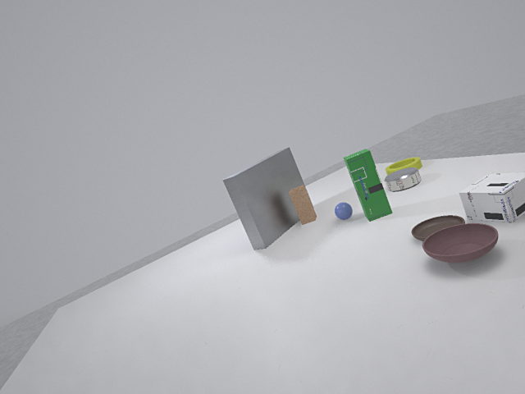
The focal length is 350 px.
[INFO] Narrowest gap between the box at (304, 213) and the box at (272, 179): 1.9 centimeters
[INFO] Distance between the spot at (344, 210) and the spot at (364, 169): 12.2 centimeters
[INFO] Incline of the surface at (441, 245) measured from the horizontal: 36 degrees
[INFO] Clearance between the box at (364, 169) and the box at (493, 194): 17.9 centimeters
